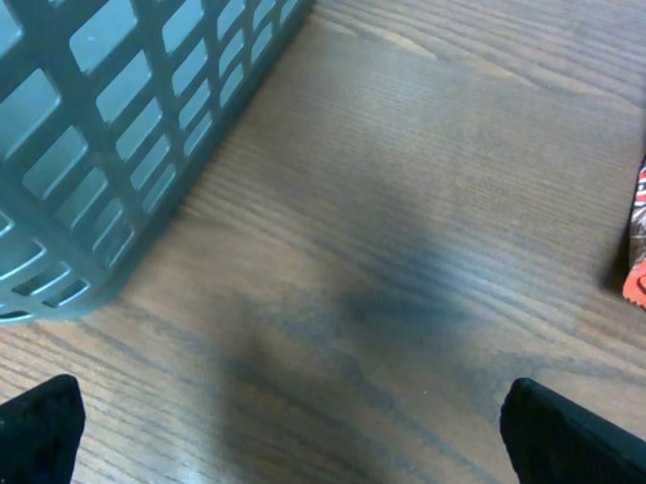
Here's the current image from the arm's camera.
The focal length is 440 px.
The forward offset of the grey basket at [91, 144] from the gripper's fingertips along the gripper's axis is 7.0 centimeters.
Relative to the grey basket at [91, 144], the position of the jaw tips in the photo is lower.
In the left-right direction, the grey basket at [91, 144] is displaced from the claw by 6.3 centimeters left.
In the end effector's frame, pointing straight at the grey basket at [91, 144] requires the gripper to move up.
